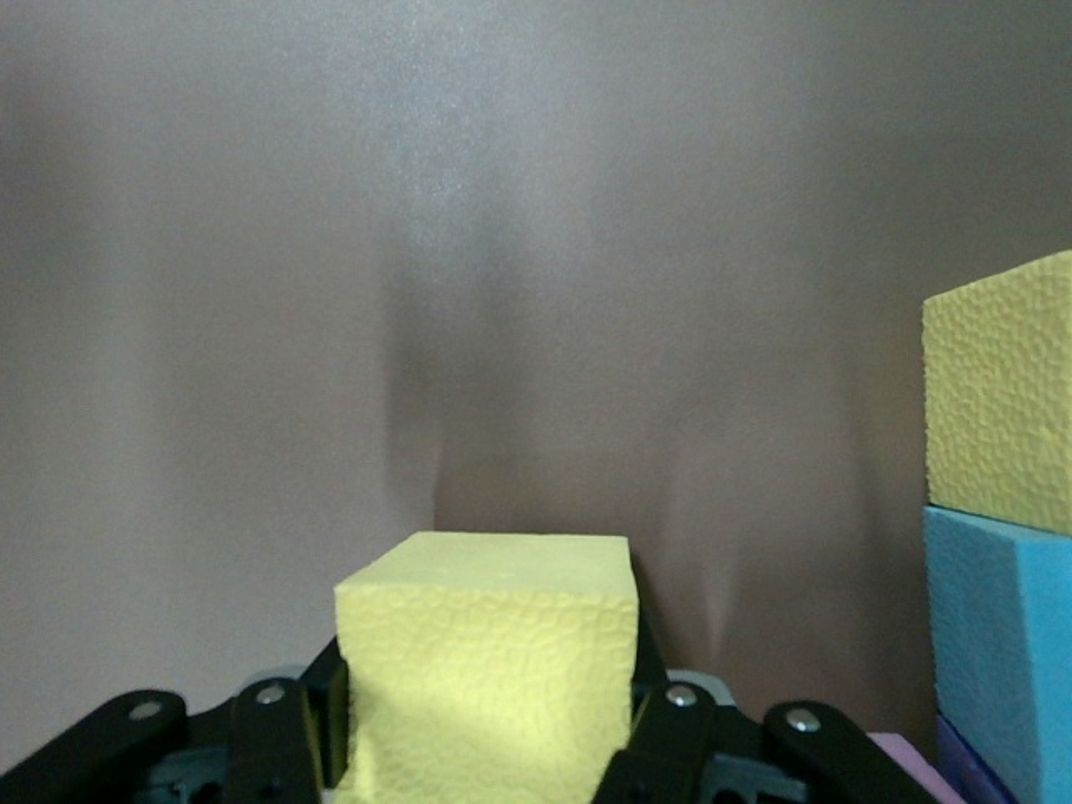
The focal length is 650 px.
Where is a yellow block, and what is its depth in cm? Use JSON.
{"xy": [489, 662], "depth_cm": 12.1}
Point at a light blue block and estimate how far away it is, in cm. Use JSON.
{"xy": [1004, 627], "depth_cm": 14.2}
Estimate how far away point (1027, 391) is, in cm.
14.5
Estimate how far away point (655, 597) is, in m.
0.19
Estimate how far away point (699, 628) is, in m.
0.19
